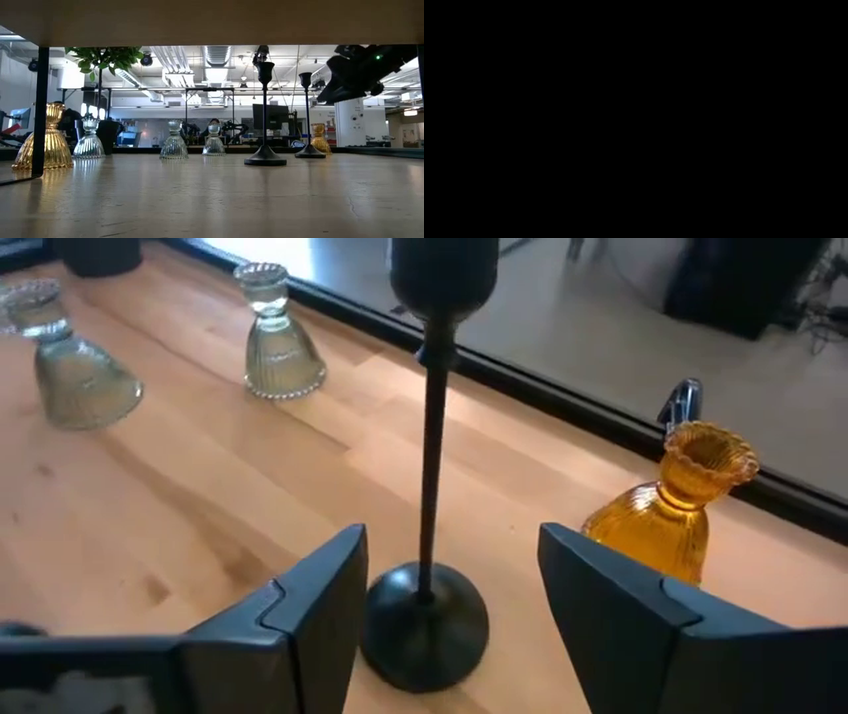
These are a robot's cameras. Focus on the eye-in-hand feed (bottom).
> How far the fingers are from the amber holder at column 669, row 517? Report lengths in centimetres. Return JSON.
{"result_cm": 16.9}
